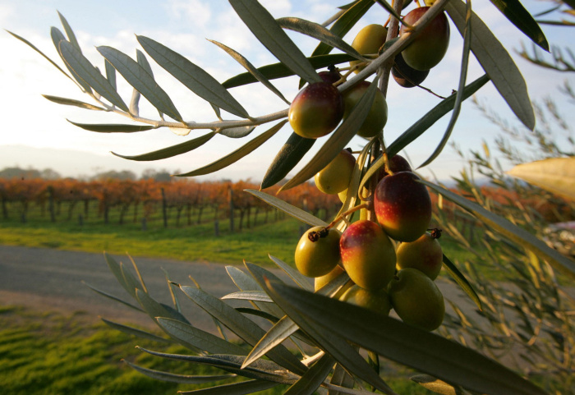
> How far is the ripening olive at (367, 254) from me, looking through this camera? Answer in a sentence.
The distance between the lens and the ripening olive at (367, 254) is 4.4 in.
> Estimate the distance between the camera and the narrow green leaf at (235, 365). Answer in a sentence.
The depth of the narrow green leaf at (235, 365) is 5.3 in.
> From where the camera is, is the olive leaf at (284, 70) the more distant one compared to the cluster of olives at (394, 199)?
Yes
> closer to camera: the spot at pixel (319, 314) or the olive stem at (347, 213)? Answer in a sentence.
Out of the spot at pixel (319, 314) and the olive stem at (347, 213), closest to the camera is the spot at pixel (319, 314).
